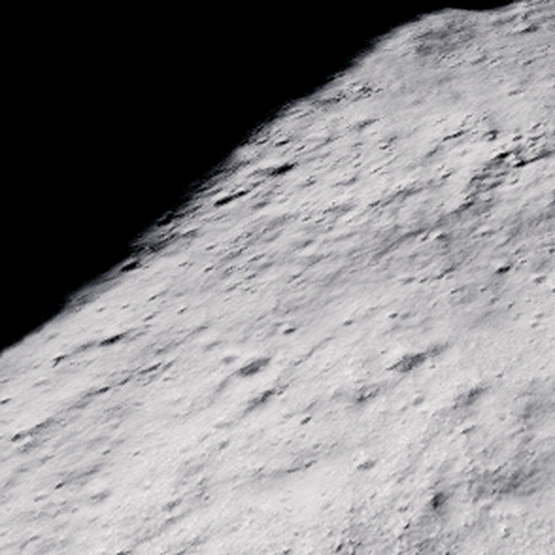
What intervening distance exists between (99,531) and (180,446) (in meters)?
2.12

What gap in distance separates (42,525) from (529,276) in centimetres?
1153

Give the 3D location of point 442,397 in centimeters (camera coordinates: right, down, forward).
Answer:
(321, 233, 1182)

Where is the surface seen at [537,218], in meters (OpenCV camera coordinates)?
(6.72, -1.55, 15.66)

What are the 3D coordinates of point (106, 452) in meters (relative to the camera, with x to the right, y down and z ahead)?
(-3.52, 3.59, 12.47)

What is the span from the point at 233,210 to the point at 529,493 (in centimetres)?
1200

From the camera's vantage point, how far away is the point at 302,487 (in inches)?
427

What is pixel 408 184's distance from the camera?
18.2m

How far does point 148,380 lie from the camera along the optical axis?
1399cm

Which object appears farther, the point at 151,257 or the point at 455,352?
the point at 151,257

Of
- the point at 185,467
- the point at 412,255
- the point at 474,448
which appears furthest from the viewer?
the point at 412,255

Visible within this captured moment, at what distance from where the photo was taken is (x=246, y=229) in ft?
59.3

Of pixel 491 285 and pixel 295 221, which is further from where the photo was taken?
pixel 295 221

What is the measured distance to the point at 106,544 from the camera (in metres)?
10.8

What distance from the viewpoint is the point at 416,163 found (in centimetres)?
1907

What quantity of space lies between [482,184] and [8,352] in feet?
45.2

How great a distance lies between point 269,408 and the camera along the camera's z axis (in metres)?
12.5

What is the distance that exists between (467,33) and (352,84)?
6.90m

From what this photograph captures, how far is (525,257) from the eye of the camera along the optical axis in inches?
572

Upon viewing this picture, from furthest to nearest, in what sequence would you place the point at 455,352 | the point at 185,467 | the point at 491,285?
1. the point at 491,285
2. the point at 455,352
3. the point at 185,467

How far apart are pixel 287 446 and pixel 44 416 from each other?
5.76 metres

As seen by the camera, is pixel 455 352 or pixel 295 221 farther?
pixel 295 221

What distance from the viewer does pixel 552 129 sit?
752 inches
